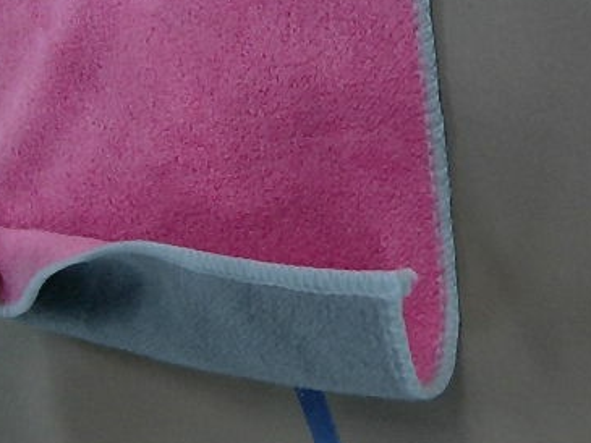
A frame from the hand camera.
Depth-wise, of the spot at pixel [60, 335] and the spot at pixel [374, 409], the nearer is the spot at pixel [374, 409].
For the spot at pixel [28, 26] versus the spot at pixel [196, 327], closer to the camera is the spot at pixel [196, 327].
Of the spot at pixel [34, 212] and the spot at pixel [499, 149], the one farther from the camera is the spot at pixel [34, 212].
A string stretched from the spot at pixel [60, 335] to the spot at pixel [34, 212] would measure 5.0 centimetres.
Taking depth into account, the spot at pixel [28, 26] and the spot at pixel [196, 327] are 14.6 centimetres apart.
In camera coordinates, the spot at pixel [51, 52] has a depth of 29.8 centimetres.
